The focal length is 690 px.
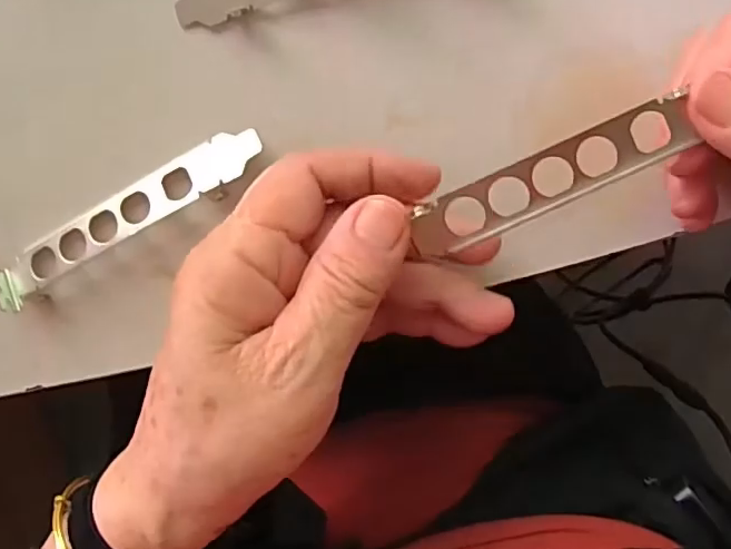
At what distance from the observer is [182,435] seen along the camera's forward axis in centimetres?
20.0

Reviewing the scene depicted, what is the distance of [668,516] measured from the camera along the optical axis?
29.9cm

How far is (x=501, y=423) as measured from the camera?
0.373 metres

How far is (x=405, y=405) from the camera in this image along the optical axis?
0.389 metres

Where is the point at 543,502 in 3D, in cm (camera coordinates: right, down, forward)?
(8.6, 11.3, 31.7)

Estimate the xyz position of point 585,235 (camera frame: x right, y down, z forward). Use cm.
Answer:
(8.7, -1.5, 26.1)

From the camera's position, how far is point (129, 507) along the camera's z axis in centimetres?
21.5

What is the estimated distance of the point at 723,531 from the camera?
11.92 inches

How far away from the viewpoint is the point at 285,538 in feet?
0.917

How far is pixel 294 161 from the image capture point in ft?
0.718

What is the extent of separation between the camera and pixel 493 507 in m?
0.318
